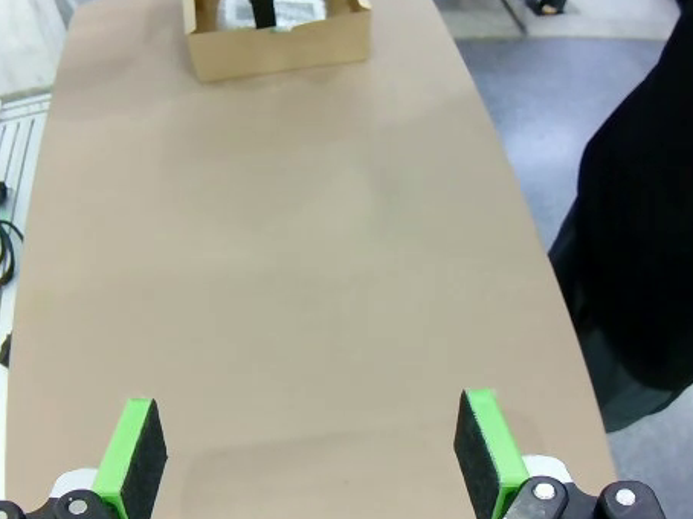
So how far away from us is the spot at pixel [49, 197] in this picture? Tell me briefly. I'd estimate 62.4 cm.
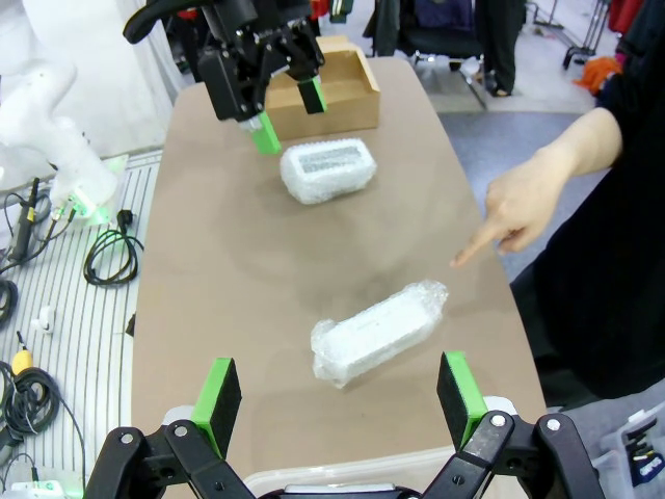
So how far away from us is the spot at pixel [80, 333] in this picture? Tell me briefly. I'd estimate 68.3 cm.
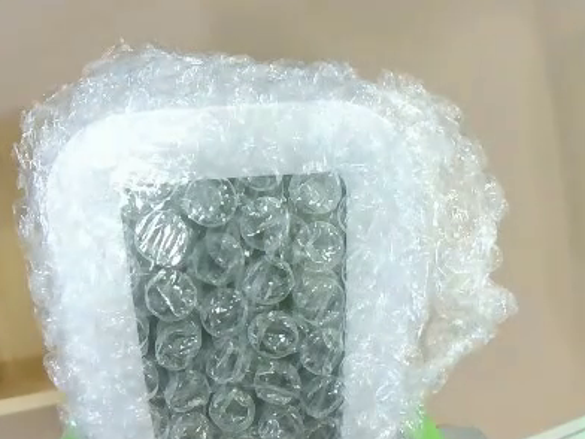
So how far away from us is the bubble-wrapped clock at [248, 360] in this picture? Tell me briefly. I'd estimate 9.9 cm.
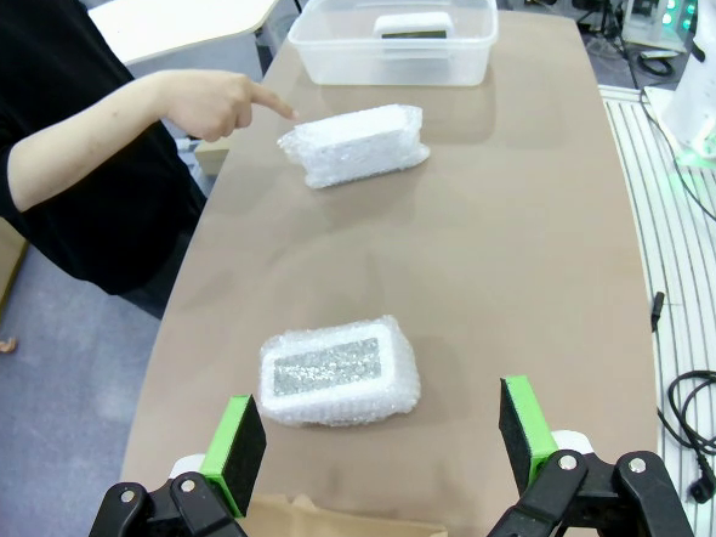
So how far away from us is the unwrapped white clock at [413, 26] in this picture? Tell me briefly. I'd estimate 65.4 cm.
